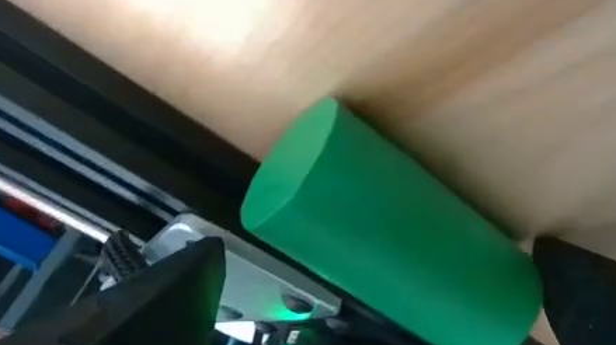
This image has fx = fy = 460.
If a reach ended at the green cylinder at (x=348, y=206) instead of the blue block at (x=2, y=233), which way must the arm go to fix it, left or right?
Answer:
left
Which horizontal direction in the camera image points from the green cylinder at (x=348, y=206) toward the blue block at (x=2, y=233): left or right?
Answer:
left
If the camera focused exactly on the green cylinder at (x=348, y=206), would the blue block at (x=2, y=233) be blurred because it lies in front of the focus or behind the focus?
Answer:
behind the focus
